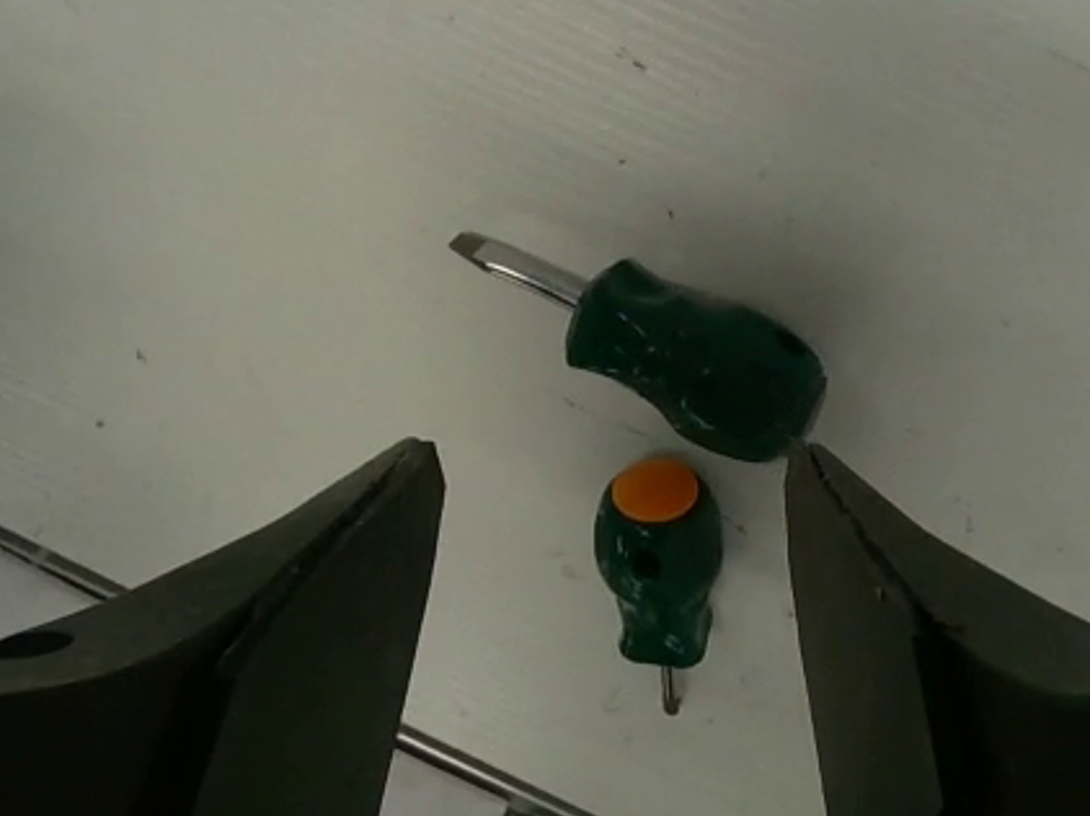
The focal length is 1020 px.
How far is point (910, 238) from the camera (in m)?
0.232
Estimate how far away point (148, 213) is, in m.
0.275
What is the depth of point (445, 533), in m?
0.306
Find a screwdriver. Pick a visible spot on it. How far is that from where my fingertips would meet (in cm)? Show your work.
Where the fingertips would meet: pixel (611, 464), depth ≈ 14.9 cm
Screwdriver: pixel (732, 375), depth ≈ 22.7 cm
Forward = object depth - fingertip depth = 22.7 - 14.9 = 7.8 cm
Right of the fingertips ≈ 2.4 cm
Down from the fingertips ≈ -1.1 cm
Straight-line distance = sqrt(forward^2 + right^2 + down^2) = sqrt(7.8^2 + 2.4^2 + (-1.1)^2) = 8.2 cm
